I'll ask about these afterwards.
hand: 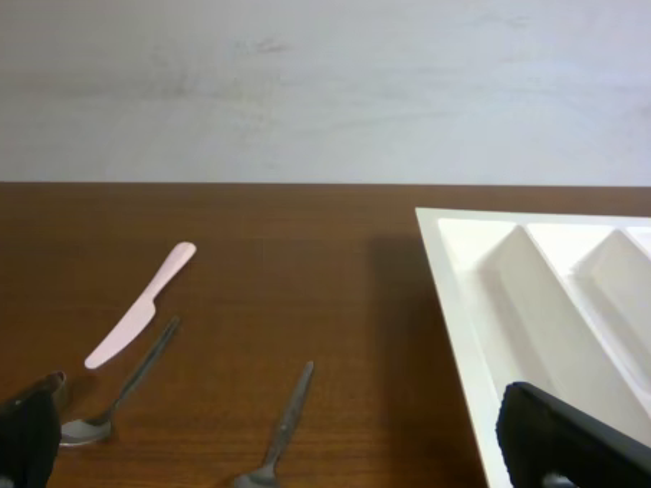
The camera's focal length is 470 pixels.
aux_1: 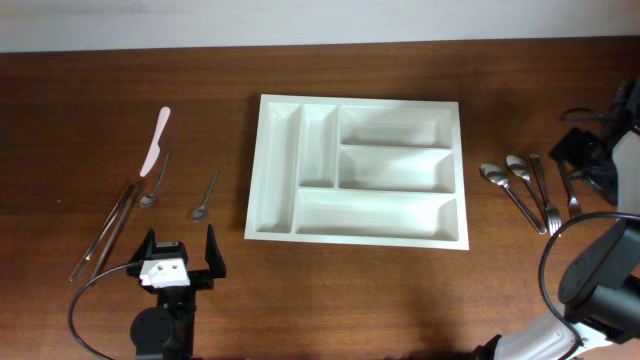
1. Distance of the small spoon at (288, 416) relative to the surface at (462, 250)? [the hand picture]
~23.7 centimetres
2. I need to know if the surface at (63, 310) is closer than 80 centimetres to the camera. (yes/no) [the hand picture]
yes
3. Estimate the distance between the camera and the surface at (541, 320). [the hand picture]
Close to 36.5 centimetres.
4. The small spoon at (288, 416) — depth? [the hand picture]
Roughly 29.4 centimetres from the viewpoint.
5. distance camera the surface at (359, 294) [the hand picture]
About 41.2 centimetres from the camera.
